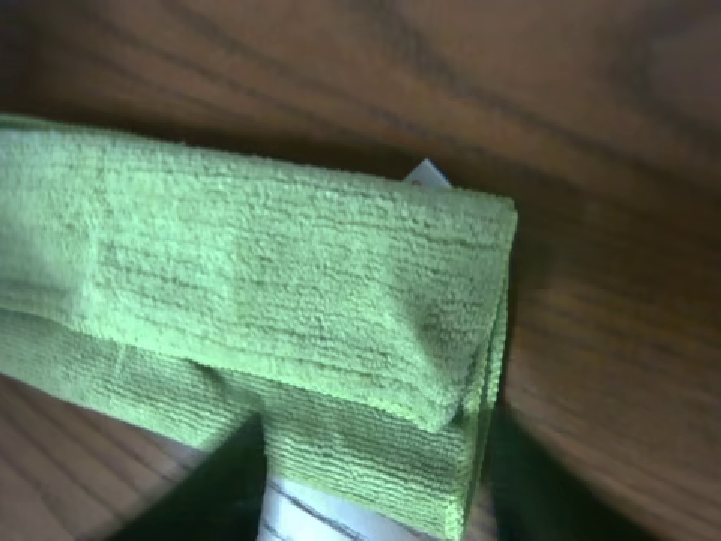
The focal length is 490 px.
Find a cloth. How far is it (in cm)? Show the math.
Location: (197, 286)
Edges: (166, 435), (214, 150)
Size in the image = √((214 - 166)² + (435 - 150)²) = 289 px
Real size ≈ 10.0 cm
Distance from the camera = focal length × real size / size in the image = 490 × 10.0 / 289 = 17.0 cm
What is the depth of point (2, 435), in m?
0.216
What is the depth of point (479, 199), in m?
0.135
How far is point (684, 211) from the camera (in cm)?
14.6
